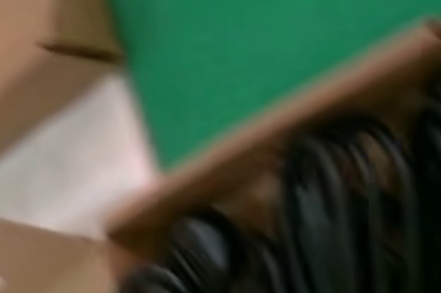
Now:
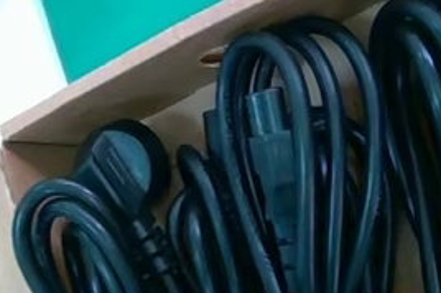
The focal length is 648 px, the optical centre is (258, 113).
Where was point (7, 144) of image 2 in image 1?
[110, 235]
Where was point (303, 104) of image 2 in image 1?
[344, 200]
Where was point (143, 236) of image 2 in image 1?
out of view
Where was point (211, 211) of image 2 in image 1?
out of view
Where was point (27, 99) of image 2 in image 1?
[126, 189]
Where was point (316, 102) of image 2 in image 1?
[364, 192]
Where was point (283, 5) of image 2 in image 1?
[326, 110]
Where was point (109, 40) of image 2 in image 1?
[192, 135]
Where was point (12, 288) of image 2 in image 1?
out of view
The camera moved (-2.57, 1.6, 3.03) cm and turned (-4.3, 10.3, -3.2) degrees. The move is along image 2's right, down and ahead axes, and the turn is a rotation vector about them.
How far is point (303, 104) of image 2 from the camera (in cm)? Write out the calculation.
Match in image 1: (344, 200)
Lens distortion: small
With the camera's turn undone = (344, 200) rotated by (4.3, -10.3, 3.2) degrees = (223, 152)
Parallax in x = 223 - 303 = -80 px
Pixels from centre = 223 - 258 = -35 px
Depth = (focal length * move right - pixels from centre * move ahead) / parallax = (648 * (-2.57) - (-35) * 3.03) / (-80) = (-1665.36 - (-106.05)) / (-80) = -1559.31 / (-80) = 19.5 cm
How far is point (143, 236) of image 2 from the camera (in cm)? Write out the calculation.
Match in image 1: out of view, so can't triangulate
Depth ~ 23.7 cm
